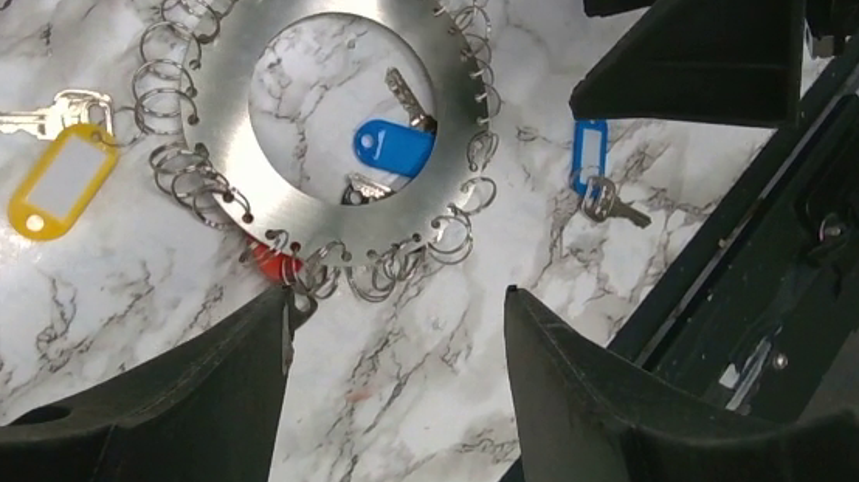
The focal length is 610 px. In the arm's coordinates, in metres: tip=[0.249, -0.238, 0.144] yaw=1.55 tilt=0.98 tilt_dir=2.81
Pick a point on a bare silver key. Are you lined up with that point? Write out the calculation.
Bare silver key: at (420, 120)
Spot straight below the gripper: (289, 277)
Gap right in the image ~ 0.062 m
Gap up in the image ~ 0.073 m
Image right, in the arm's axes = (cos(yaw), sin(yaw)) = (cos(1.55), sin(1.55)) = (0.021, 1.000)
Image up, in the arm's axes = (-sin(yaw), cos(yaw)) = (-1.000, 0.021)
Move = gap right * image right + gap up * image up = 0.062 * (0.021, 1.000) + 0.073 * (-1.000, 0.021) = (-0.072, 0.064) m
New position = tip + move = (0.249, -0.238) + (-0.072, 0.064) = (0.177, -0.174) m
Length of the move = sqrt((-0.072)**2 + 0.064**2) = 0.096 m
Lined up (within 0.02 m)? 0.096 >= 0.02, so no
